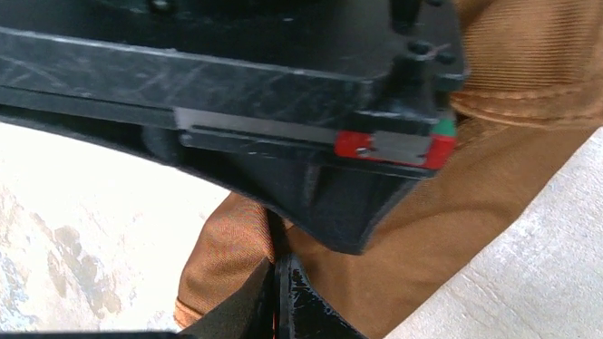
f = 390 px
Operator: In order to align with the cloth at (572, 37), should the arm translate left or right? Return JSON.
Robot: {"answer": "right"}
